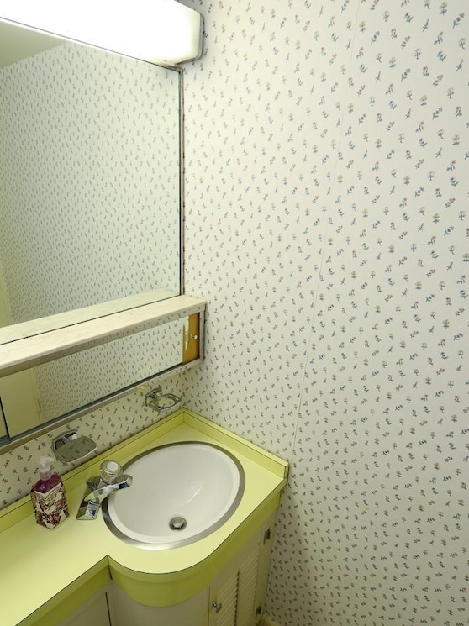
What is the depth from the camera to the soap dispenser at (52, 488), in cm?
110.4
